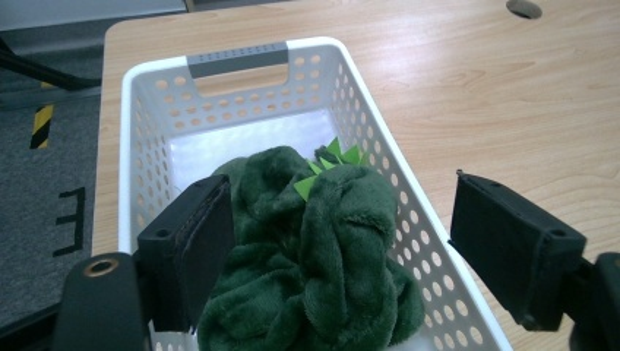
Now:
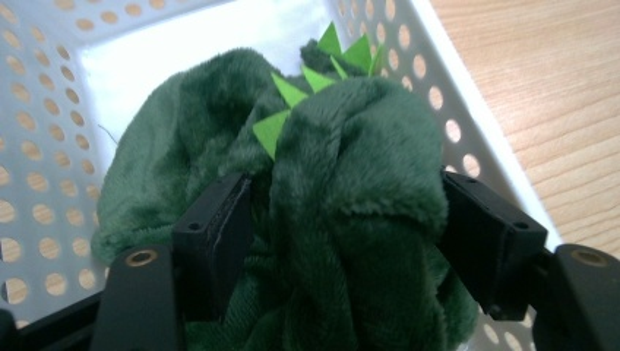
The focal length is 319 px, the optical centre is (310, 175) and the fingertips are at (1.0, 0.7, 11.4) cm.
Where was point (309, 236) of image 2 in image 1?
[324, 234]
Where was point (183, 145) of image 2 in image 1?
[242, 198]
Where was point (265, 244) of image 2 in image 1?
[289, 261]
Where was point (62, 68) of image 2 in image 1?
[162, 149]
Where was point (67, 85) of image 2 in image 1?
[163, 159]
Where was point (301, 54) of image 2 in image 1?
[315, 154]
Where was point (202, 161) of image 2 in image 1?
[257, 205]
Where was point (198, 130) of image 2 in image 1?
[255, 188]
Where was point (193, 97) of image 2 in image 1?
[254, 169]
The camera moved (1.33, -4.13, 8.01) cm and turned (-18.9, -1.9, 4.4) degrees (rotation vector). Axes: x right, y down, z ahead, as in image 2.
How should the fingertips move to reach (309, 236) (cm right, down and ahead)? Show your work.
Same point in image 1: (324, 234)
Lens distortion: small
Without the rotation = (324, 234) rotated by (18.9, 1.9, -4.4) degrees = (335, 126)
Parallax in y = 126 - 236 = -110 px
Pixels from centre = 126 - 175 = -49 px
Depth = (focal length * move down - pixels from centre * move ahead) / parallax = (319 * (-4.13) - (-49) * 8.01) / (-110) = (-1317.47 - (-392.49)) / (-110) = -924.98 / (-110) = 8.4 cm
Right of the camera = (x - centre x) * depth / focal length = (309 - 310) * 8.4 / 319 = 0.0 cm
Down from the camera = (y - centre y) * depth / focal length = (236 - 175) * 8.4 / 319 = 1.6 cm
Offset = (right, down, depth) - fingertips = (0.0, 1.6, 8.4) - (1.0, 0.7, 11.4) = (-1.0, 0.9, -3.0) cm
Between the fingers? maybe
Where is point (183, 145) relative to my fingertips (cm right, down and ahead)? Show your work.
Same point in image 1: (242, 198)
Lens distortion: small
Without the rotation = (242, 198) rotated by (18.9, 1.9, -4.4) degrees = (249, 96)
Parallax in x = 249 - 183 = 66 px
Pixels from centre = 249 - 310 = -61 px
Depth = (focal length * move right - pixels from centre * move ahead) / parallax = (319 * 1.33 - (-61) * 8.01) / 66 = (424.27 - (-488.61)) / 66 = 912.88 / 66 = 13.8 cm
Right of the camera = (x - centre x) * depth / focal length = (183 - 310) * 13.8 / 319 = -5.5 cm
Down from the camera = (y - centre y) * depth / focal length = (145 - 175) * 13.8 / 319 = -1.3 cm
Offset = (right, down, depth) - fingertips = (-5.5, -1.3, 13.8) - (1.0, 0.7, 11.4) = (-6.5, -2.0, 2.4) cm
Between the fingers? no
